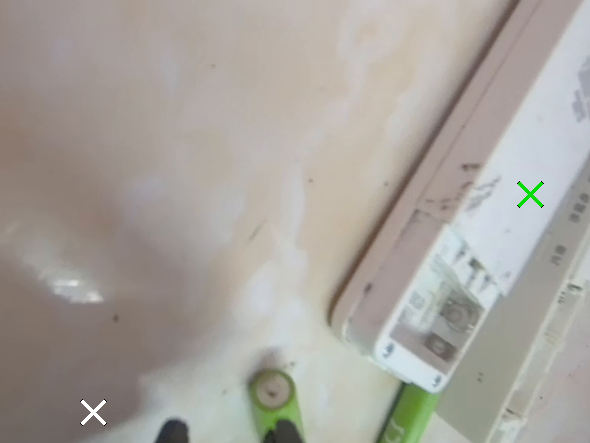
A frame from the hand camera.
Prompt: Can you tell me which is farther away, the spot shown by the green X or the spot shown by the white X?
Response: The spot shown by the green X.

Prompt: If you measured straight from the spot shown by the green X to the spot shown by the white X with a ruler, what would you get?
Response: 119 mm.

